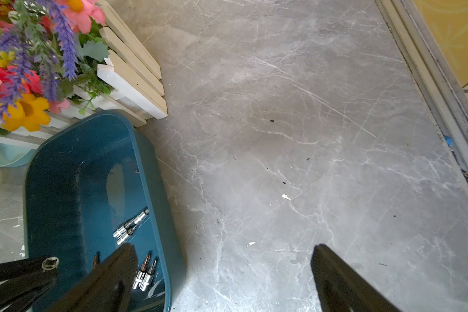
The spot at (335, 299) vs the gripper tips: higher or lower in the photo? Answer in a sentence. In the photo, the spot at (335, 299) appears lower than the gripper tips.
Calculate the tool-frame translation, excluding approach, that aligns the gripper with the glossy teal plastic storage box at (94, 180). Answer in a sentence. Move 20.1 centimetres left and 9.1 centimetres down.
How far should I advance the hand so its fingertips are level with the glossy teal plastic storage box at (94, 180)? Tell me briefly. 17.8 centimetres from the fingertips.
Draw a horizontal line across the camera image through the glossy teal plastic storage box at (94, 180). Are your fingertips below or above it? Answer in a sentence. The fingertips appear below the glossy teal plastic storage box at (94, 180) in the camera image.
